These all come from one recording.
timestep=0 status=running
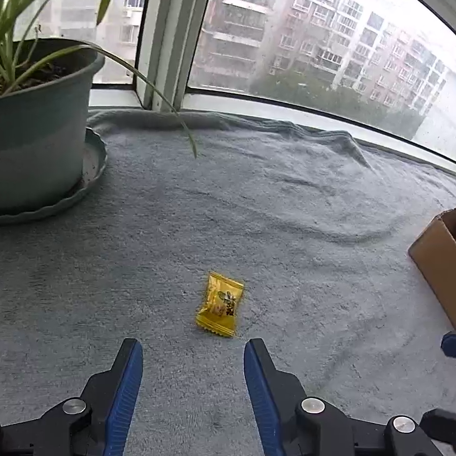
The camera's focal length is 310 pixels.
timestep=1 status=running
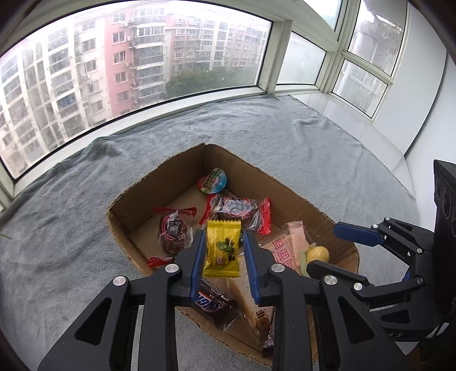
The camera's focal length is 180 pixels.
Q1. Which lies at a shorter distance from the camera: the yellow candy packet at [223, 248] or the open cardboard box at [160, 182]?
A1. The yellow candy packet

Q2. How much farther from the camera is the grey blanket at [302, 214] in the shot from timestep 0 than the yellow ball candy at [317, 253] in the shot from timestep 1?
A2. 13.9 cm

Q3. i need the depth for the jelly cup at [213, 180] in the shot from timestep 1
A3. Around 24.6 cm

